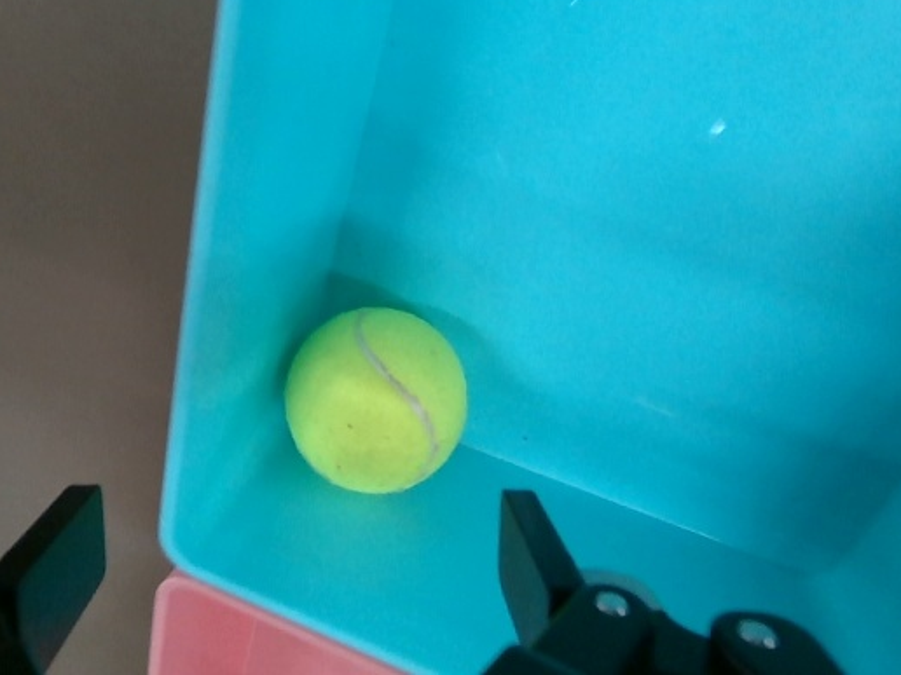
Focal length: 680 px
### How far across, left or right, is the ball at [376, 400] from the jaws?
Right by 1.9 cm.

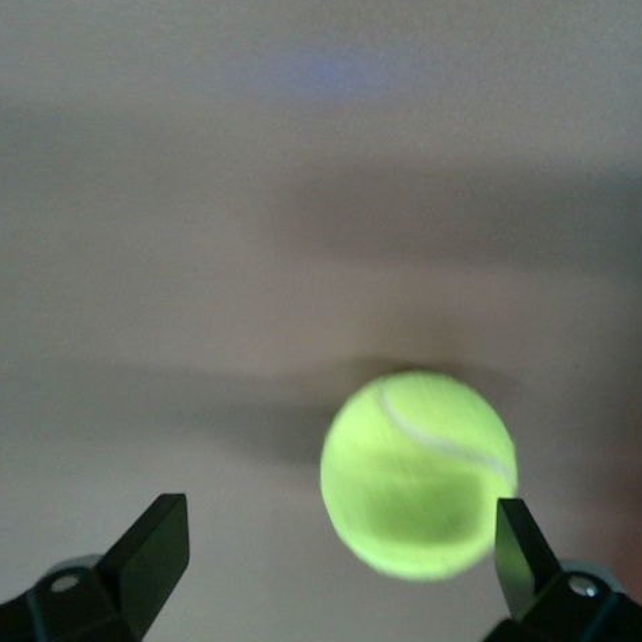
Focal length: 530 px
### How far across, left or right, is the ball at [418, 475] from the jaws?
Right by 2.3 cm.

